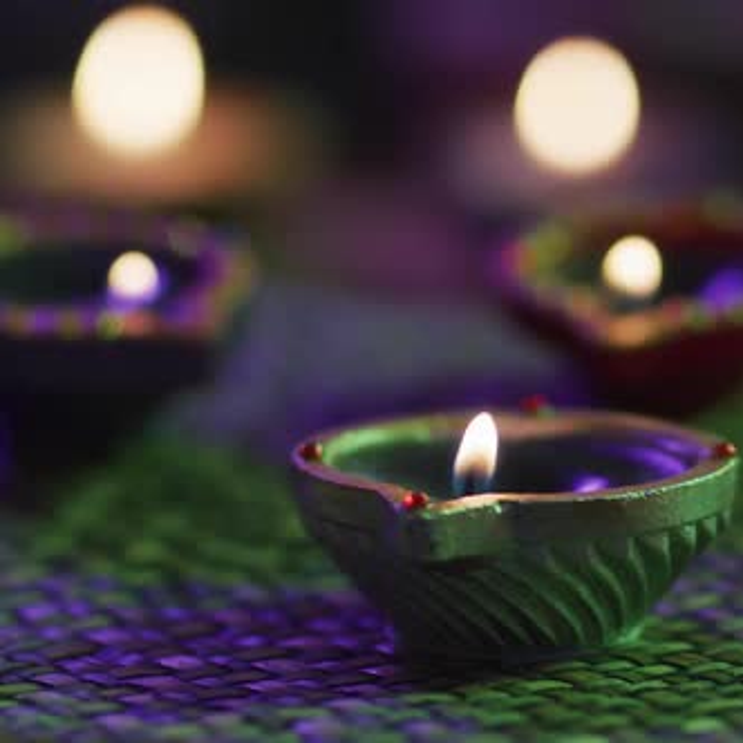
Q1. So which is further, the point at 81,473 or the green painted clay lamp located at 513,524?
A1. point at 81,473

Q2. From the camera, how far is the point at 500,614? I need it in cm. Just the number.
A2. 57.3

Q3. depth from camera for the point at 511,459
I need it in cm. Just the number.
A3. 60.9

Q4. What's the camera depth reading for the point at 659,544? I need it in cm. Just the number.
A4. 57.4

